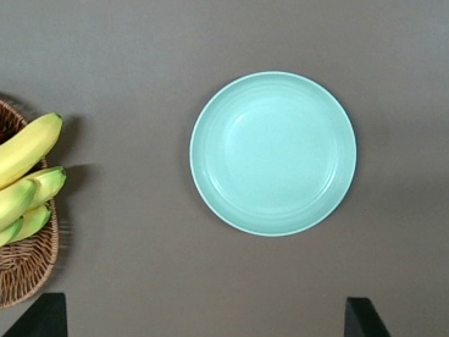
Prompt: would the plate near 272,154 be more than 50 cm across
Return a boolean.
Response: false

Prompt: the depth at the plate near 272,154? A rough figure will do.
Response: 0.58 m.

